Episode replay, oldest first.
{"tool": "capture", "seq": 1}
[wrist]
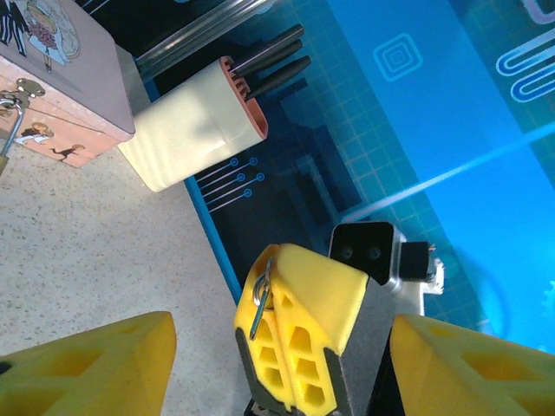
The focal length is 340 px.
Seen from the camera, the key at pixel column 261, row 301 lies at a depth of 5 inches.
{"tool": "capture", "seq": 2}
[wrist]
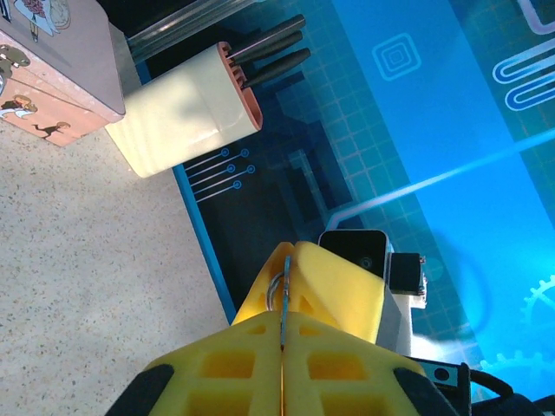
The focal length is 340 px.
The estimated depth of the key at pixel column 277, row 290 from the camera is 4 inches.
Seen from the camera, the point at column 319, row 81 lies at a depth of 27 inches.
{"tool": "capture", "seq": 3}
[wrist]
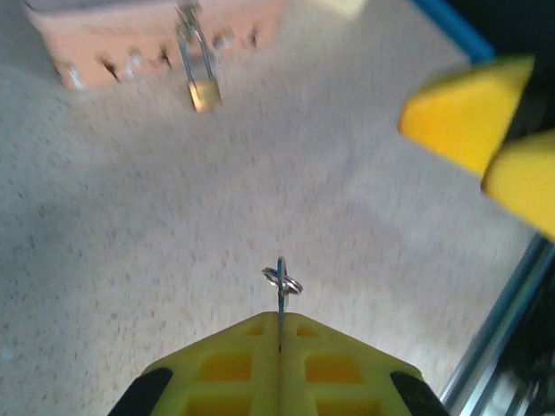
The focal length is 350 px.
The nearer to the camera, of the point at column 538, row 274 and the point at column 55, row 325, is the point at column 55, row 325.
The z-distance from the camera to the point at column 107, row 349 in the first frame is 3 inches.
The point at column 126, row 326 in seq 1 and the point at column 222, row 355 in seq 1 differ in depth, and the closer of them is the point at column 126, row 326 in seq 1.
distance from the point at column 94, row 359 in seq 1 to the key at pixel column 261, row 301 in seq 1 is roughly 2 inches
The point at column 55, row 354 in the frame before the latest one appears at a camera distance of 11 inches.
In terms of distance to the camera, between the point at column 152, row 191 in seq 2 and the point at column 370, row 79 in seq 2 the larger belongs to the point at column 370, row 79 in seq 2.
